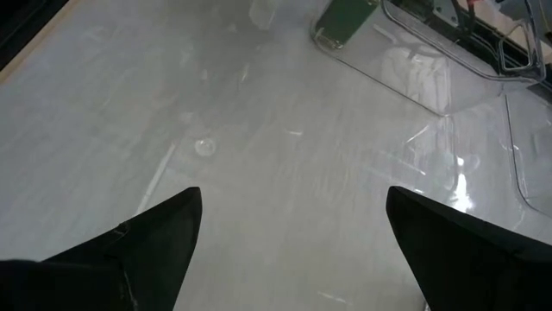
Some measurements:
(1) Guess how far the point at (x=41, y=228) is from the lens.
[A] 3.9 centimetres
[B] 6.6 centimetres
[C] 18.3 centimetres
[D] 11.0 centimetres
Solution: C
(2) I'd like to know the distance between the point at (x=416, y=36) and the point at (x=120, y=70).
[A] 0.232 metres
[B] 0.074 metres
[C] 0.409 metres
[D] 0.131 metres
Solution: C
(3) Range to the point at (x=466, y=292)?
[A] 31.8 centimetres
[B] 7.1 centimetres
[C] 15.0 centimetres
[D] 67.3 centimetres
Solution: B
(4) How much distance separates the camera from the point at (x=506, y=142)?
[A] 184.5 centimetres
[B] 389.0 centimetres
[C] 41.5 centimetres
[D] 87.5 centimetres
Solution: C
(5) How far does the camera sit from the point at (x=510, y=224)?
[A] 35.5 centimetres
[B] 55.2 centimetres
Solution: A
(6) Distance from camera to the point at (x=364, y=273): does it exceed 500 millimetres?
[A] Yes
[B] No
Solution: B
